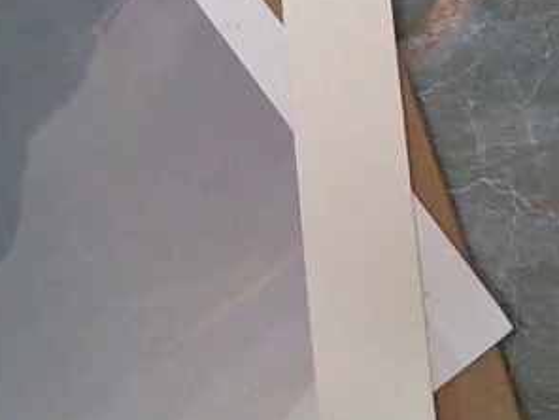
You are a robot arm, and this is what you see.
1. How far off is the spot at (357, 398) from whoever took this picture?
Approximately 14.4 centimetres.
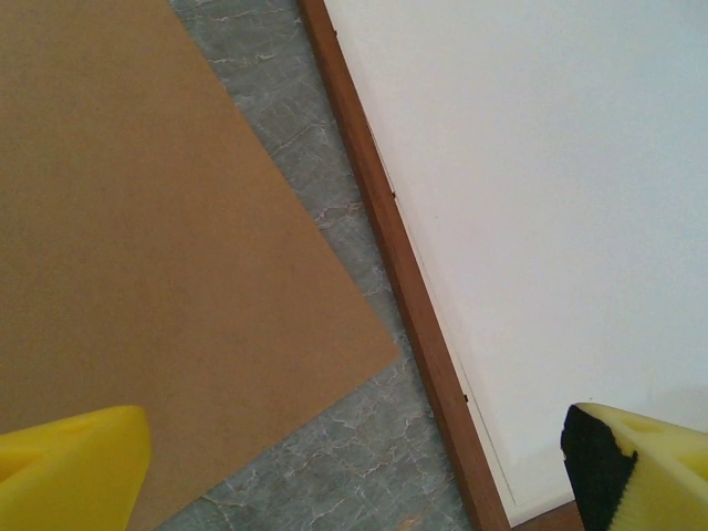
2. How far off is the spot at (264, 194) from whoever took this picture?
Approximately 27.1 centimetres.
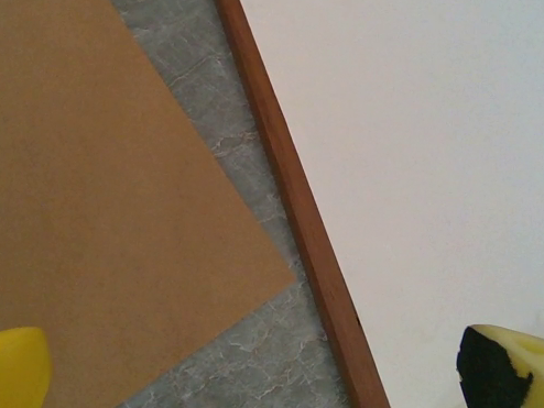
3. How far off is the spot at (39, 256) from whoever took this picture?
Approximately 23.1 centimetres.
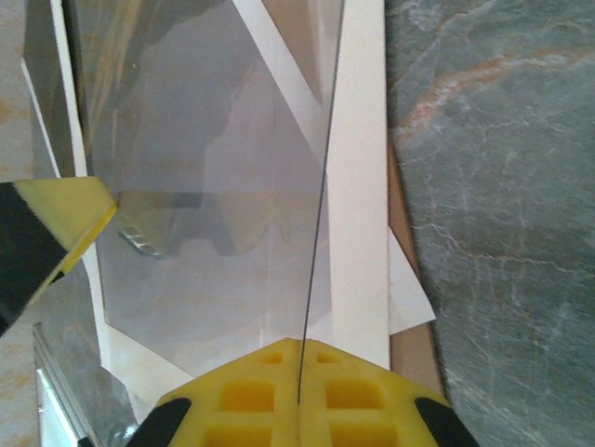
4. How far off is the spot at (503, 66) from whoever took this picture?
Approximately 9.5 centimetres.
